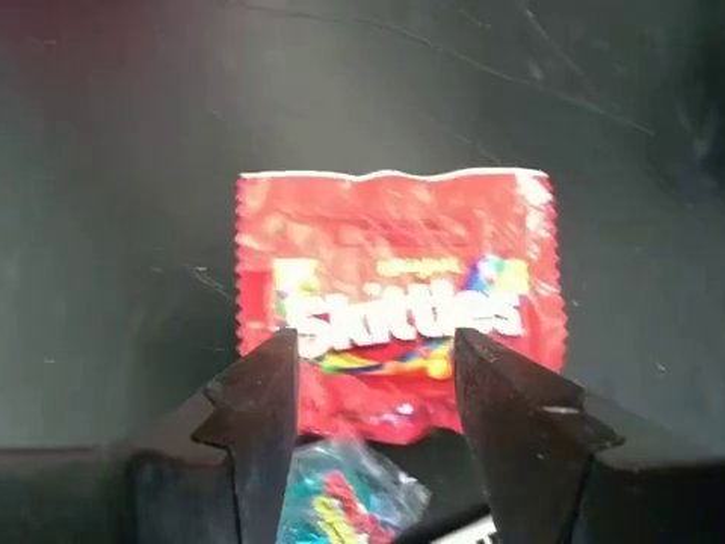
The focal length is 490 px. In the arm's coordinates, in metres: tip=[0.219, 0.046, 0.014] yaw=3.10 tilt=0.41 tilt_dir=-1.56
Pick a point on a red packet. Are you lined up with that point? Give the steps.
Red packet: pixel (372, 355)
Where the gripper would land: (377, 345)
Error right in the image ≈ -0.002 m
Error up in the image ≈ -0.003 m
Image right, in the arm's axes = (cos(yaw), sin(yaw)) = (cos(3.10), sin(3.10)) = (-0.999, 0.042)
Image up, in the arm's axes = (-sin(yaw), cos(yaw)) = (-0.042, -0.999)
Move = error right × image right + error up × image up = -0.002 × (-0.999, 0.042) + (-0.003) × (-0.042, -0.999) = (0.002, 0.003) m
Target = tip + move = (0.219, 0.046) + (0.002, 0.003) = (0.221, 0.049) m
Length of the move = √(0.002² + 0.003²) = 0.004 m
Lined up (within 0.02 m)? 0.004 < 0.02, so yes
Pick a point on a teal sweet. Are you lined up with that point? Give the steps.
Teal sweet: pixel (340, 499)
Where the gripper would land: (377, 345)
Error right in the image ≈ -0.009 m
Error up in the image ≈ -0.040 m
Image right, in the arm's axes = (cos(yaw), sin(yaw)) = (cos(3.10), sin(3.10)) = (-0.999, 0.042)
Image up, in the arm's axes = (-sin(yaw), cos(yaw)) = (-0.042, -0.999)
Move = error right × image right + error up × image up = -0.009 × (-0.999, 0.042) + (-0.040) × (-0.042, -0.999) = (0.011, 0.040) m
Target = tip + move = (0.219, 0.046) + (0.011, 0.040) = (0.230, 0.086) m
Length of the move = √(0.011² + 0.040²) = 0.041 m
Lined up (within 0.02 m)? 0.041 ≥ 0.02, so no
